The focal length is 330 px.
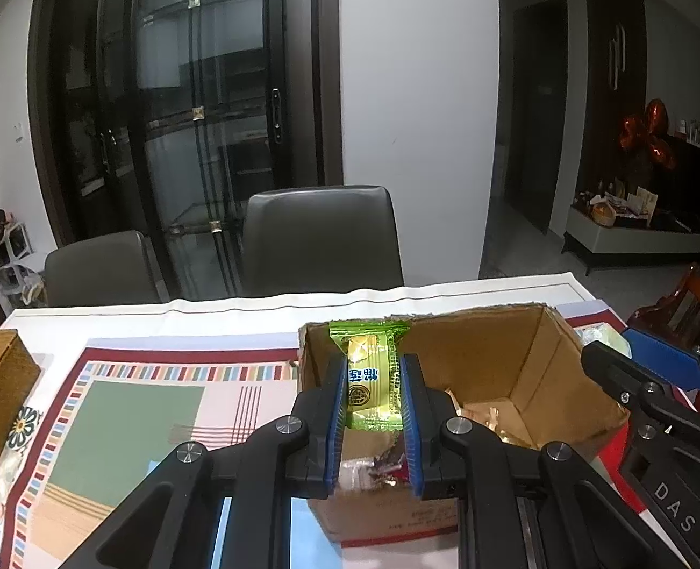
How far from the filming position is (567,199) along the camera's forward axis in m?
2.08

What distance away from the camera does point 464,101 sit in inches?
40.56

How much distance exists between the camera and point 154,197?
1.30 meters

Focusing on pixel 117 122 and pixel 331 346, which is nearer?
pixel 331 346

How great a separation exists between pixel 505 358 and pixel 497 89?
113.2cm

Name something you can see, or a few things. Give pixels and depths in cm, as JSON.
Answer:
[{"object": "green-yellow snack packet", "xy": [369, 376], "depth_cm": 12.1}]

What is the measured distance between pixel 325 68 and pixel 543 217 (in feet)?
7.69

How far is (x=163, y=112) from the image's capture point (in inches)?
43.20

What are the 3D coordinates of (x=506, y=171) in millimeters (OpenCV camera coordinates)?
(1649, -1199, 3083)

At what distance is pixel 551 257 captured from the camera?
2121mm

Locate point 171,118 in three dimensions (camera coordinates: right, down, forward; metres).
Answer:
(-0.761, -0.685, 1.116)

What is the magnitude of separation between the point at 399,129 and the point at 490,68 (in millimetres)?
436

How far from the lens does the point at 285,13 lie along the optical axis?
0.92 m

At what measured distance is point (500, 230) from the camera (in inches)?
100.58

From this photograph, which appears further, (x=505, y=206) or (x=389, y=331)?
(x=505, y=206)

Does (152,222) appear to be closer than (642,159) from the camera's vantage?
Yes

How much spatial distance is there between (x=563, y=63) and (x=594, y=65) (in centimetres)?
39.0

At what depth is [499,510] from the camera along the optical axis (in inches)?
1.89
